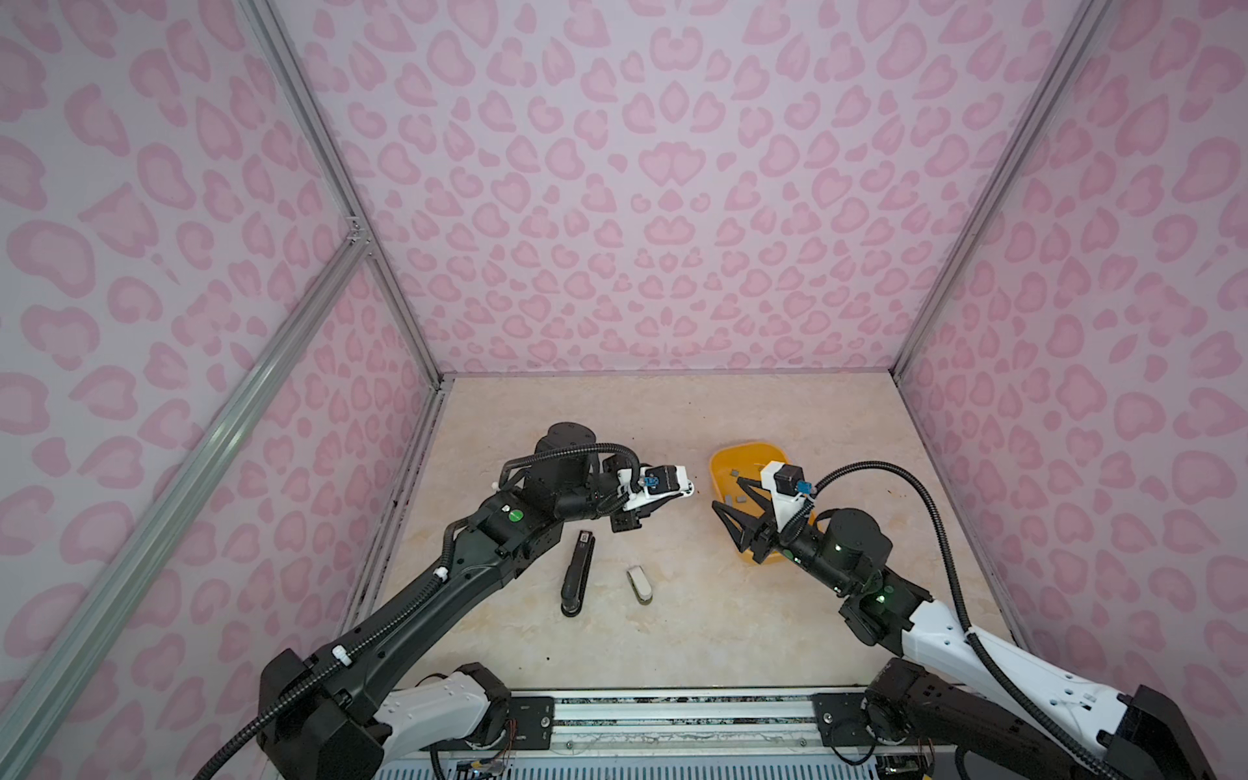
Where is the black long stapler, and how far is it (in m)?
(577, 571), 0.868 m
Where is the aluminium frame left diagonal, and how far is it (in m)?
(357, 244), 0.915 m
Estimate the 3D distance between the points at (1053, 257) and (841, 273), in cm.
35.8
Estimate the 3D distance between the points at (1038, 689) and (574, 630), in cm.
63.3
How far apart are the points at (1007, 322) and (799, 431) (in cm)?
44.1
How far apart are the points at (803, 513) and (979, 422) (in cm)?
63.7
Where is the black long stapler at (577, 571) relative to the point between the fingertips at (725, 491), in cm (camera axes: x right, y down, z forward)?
-24.2, 16.3, 13.2
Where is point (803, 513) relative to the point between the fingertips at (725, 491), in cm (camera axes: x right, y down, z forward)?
7.6, 0.7, -12.5
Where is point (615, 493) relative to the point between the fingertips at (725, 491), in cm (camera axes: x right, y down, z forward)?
-16.0, -1.7, -11.9
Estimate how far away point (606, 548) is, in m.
0.941
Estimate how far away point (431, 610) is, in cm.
45.1
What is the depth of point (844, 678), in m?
0.792
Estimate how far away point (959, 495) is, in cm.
106.3
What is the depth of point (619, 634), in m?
0.835
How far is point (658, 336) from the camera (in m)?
1.187
